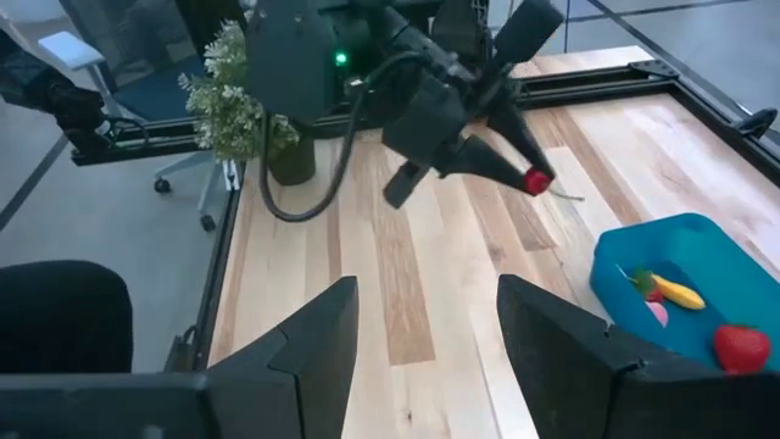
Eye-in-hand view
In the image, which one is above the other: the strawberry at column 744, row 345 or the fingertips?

the fingertips

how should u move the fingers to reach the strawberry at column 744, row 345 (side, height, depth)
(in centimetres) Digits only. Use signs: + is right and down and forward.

+30.7, +17.2, +19.5

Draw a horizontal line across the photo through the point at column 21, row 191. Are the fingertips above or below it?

below

